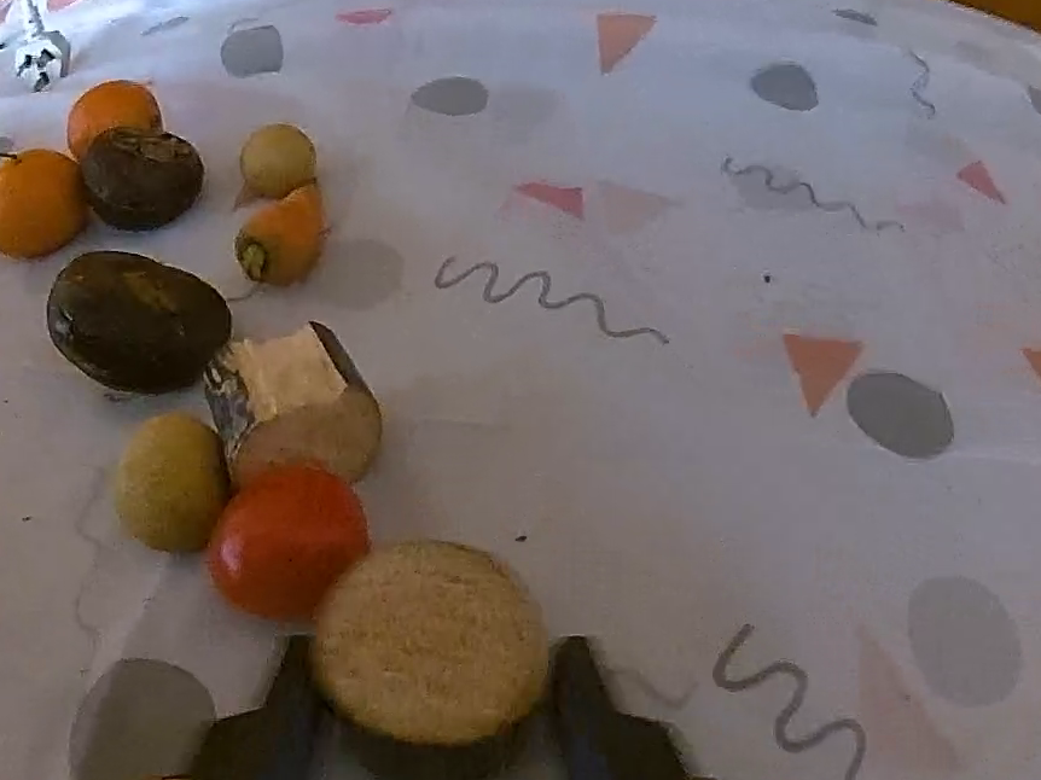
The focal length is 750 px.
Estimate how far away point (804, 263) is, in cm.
19.7
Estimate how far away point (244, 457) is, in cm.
13.9
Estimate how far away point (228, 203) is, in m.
0.236
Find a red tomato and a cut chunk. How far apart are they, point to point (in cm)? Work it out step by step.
Red tomato: at (286, 540), depth ≈ 13.0 cm
Cut chunk: at (298, 401), depth ≈ 13.9 cm
Difference across the image ≈ 2.5 cm
Depth difference = 13.9 − 13.0 = 0.9 cm
Straight-line distance = √(difference across the image² + depth difference²) = √(2.5² + 0.9²) = 2.7 cm
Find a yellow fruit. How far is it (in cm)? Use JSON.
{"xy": [169, 482], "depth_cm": 14.2}
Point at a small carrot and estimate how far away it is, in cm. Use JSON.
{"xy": [284, 234], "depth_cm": 19.7}
